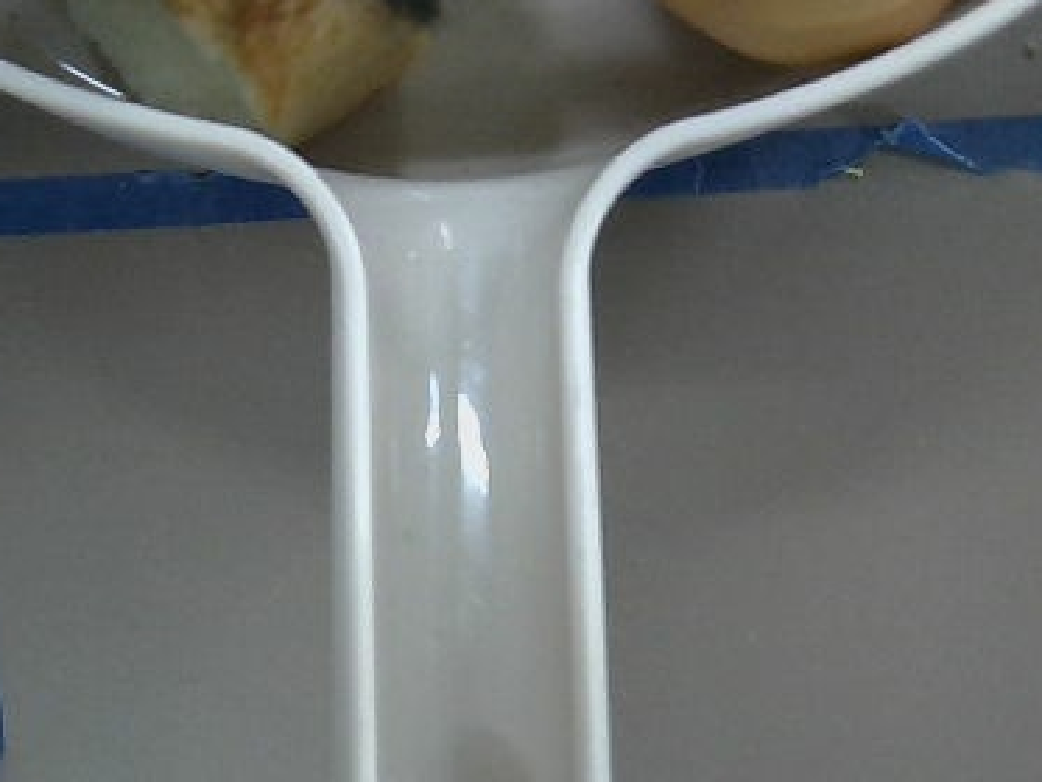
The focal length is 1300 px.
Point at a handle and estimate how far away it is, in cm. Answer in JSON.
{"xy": [465, 462], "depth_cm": 14.8}
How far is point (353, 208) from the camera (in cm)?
14.9
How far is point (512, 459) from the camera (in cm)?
14.7
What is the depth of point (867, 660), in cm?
23.8
